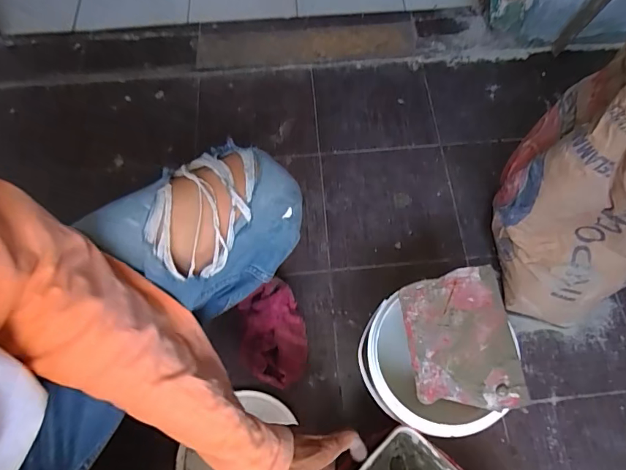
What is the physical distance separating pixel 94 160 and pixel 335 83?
525 mm

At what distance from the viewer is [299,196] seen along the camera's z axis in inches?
19.66

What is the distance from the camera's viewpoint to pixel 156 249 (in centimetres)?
43.3

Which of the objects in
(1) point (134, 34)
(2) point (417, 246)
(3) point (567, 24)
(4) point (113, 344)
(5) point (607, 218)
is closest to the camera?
(4) point (113, 344)

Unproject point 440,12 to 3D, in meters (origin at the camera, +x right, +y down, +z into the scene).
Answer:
(0.313, -0.544, 1.019)

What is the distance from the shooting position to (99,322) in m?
0.353

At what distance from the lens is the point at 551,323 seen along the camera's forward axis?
68.9 cm

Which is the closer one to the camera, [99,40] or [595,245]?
[595,245]

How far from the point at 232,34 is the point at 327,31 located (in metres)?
0.224

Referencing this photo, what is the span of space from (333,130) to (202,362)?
595 mm

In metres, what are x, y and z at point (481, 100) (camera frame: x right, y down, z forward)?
(0.369, -0.293, 0.905)

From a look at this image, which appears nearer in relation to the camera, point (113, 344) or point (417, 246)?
point (113, 344)

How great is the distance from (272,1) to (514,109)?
921 mm

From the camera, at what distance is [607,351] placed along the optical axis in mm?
677

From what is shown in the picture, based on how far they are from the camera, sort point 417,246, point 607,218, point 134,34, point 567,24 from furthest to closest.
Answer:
point 134,34, point 567,24, point 417,246, point 607,218

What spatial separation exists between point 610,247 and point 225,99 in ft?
2.586

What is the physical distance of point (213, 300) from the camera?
0.518 meters

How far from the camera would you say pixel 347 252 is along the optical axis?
779 millimetres

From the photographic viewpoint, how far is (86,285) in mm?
358

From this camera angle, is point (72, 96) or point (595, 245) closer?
point (595, 245)

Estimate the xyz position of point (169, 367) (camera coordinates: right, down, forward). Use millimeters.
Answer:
(-125, 117, 388)

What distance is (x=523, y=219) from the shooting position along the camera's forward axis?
1.867 ft

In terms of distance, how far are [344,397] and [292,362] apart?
0.107 metres
